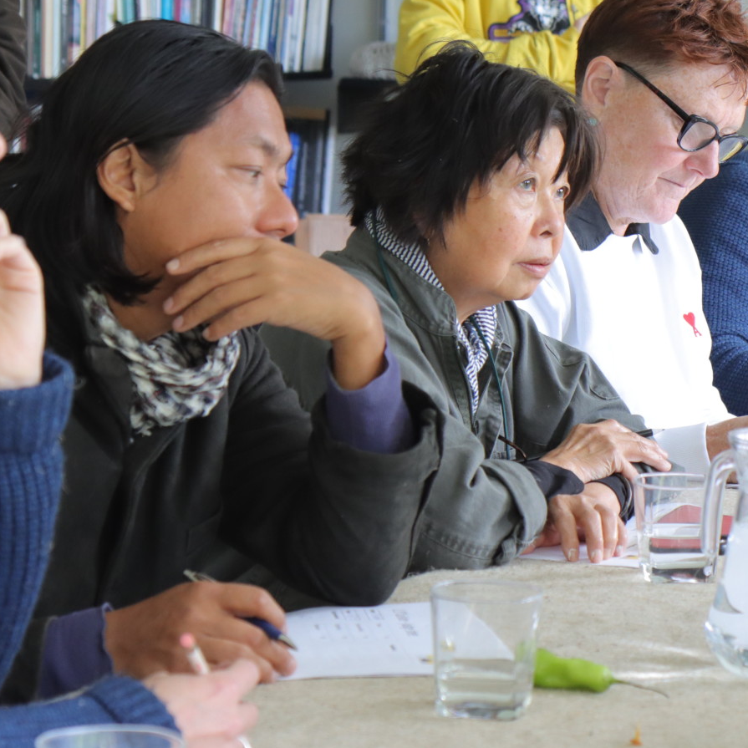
width of the drinking glass at (485, 647) in scene:
7 cm
farthest of the drinking glass at (485, 647) and the patterned scarf at (469, 329):
The patterned scarf
the patterned scarf at (469, 329) to the drinking glass at (485, 647) straight line:
78 cm
